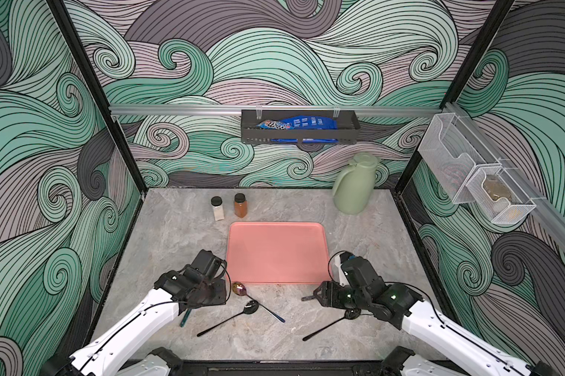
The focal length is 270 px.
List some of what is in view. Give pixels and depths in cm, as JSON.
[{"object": "orange spice jar", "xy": [240, 203], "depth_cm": 106.9}, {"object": "white spice jar", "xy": [216, 201], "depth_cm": 105.9}]
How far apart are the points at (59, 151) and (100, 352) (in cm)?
60.2
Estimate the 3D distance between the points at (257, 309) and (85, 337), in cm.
56.0
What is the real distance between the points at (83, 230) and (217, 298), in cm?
50.4
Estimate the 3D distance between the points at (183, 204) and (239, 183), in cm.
27.2
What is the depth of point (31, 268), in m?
0.67
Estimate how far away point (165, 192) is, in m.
1.22
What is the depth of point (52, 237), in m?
0.73
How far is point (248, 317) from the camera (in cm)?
86.5
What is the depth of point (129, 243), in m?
1.05
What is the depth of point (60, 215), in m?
0.77
